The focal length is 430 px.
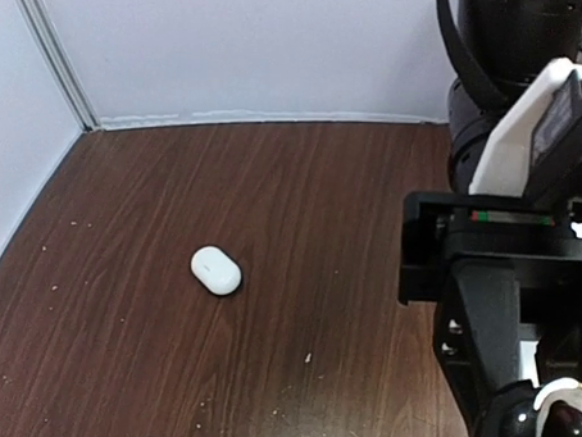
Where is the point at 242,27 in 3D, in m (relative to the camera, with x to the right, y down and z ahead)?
(-0.077, -0.285, 0.604)

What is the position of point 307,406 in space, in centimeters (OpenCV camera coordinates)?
(1.2, 16.9, 36.4)

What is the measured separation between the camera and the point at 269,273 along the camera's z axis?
47.0 centimetres

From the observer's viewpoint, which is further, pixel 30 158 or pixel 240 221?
pixel 30 158

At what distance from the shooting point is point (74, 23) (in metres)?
0.648

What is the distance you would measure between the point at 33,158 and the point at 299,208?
0.509 metres

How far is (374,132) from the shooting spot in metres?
0.595

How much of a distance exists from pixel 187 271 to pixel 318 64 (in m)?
0.358

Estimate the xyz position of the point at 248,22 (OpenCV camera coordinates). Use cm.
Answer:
(-6.9, -29.0, 59.7)

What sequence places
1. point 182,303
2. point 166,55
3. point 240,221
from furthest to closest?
point 166,55 → point 240,221 → point 182,303

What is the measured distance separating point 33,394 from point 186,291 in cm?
22.8

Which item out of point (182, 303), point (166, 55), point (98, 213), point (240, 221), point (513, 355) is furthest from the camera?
point (166, 55)

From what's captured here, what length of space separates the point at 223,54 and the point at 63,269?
0.398 meters

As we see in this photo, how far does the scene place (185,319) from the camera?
450 millimetres

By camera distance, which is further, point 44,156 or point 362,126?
point 44,156

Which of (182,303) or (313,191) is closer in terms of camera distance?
(182,303)

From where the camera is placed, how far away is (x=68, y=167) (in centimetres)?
69.6

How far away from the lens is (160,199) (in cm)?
58.6

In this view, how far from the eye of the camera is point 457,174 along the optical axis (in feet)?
0.605

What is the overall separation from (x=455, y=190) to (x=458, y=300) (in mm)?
72

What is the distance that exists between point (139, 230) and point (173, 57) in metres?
0.303

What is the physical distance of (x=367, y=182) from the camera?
534 millimetres

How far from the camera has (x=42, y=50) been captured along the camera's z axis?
0.671 m
